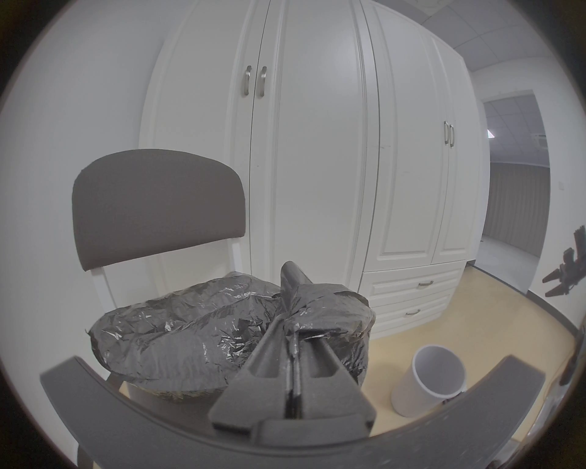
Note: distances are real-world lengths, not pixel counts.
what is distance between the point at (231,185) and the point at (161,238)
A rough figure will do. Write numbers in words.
two hundred seven millimetres
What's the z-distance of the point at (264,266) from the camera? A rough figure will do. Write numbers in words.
five hundred four millimetres
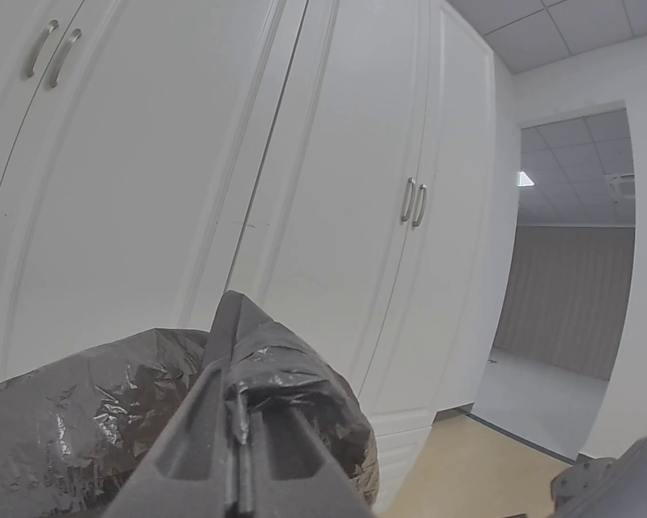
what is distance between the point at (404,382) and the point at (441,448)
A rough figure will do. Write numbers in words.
one thousand two hundred forty-seven millimetres
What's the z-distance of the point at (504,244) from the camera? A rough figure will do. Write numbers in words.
two thousand two hundred thirty-five millimetres
